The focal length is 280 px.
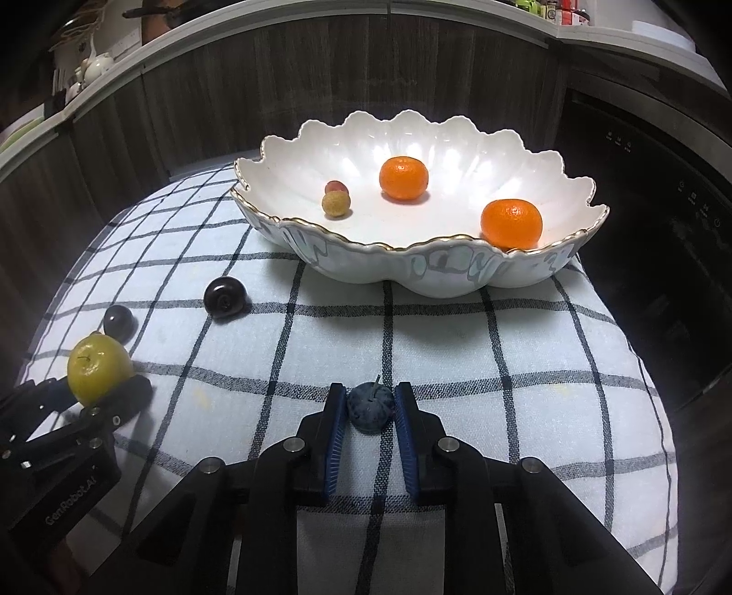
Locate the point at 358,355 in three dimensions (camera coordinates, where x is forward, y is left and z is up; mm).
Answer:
(148, 6, -21)

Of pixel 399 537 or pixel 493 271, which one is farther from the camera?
pixel 493 271

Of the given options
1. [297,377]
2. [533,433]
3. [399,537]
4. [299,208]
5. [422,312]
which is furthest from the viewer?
[299,208]

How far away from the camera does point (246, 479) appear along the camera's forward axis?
6.7 cm

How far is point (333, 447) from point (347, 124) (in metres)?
0.321

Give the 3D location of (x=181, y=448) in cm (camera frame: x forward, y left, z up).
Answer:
(11.0, 9.8, -6.9)

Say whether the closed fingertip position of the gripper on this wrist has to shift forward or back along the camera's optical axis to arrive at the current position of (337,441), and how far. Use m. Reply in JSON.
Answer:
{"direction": "back", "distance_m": 0.040}

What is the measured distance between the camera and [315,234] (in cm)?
10.7

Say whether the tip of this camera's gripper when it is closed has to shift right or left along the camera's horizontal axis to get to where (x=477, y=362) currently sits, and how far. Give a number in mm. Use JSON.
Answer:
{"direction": "right", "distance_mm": 56}

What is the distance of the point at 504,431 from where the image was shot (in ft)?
0.374

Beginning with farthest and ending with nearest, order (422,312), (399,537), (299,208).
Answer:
(299,208)
(422,312)
(399,537)

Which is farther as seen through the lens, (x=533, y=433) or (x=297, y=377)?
(x=297, y=377)

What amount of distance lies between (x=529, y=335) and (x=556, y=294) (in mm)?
47

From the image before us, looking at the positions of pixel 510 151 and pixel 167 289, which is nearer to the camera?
pixel 167 289

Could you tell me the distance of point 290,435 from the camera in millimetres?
120

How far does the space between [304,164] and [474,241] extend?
220 millimetres

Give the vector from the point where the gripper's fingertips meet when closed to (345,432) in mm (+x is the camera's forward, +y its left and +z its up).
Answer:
(-8, 12, -17)

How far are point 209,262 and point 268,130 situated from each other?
505 millimetres

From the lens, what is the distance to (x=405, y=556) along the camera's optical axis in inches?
3.23

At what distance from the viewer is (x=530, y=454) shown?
10.5 cm

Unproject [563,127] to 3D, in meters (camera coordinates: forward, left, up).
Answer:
(0.416, -0.438, 0.425)

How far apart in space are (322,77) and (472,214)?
0.491 m

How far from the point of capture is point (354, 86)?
448mm

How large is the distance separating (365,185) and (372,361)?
19.8 centimetres

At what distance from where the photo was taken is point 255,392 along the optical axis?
134mm

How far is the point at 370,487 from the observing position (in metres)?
0.104

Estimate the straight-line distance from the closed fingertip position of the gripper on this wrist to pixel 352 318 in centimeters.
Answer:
5.1
